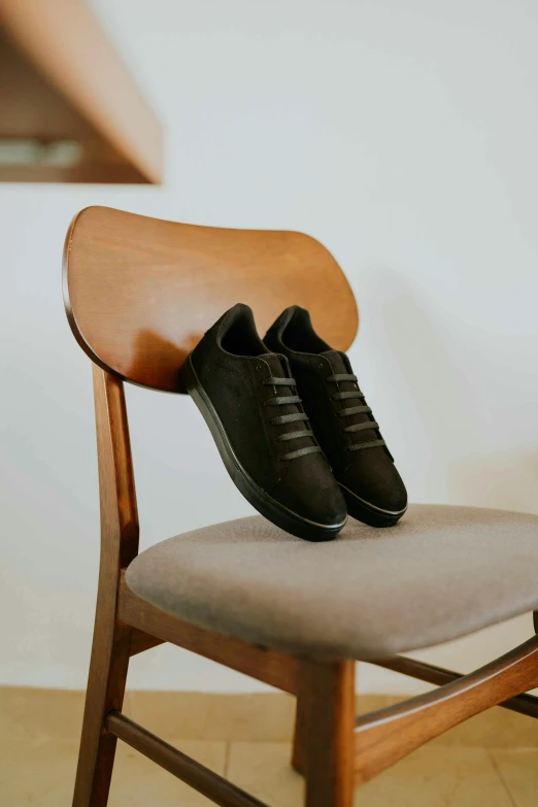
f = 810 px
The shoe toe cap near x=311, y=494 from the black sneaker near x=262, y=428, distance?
100 mm.
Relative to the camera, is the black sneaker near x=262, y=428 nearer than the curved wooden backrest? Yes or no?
Yes.
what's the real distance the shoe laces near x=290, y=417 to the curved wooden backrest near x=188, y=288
291 mm.
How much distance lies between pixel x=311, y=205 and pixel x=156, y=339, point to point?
454 mm.
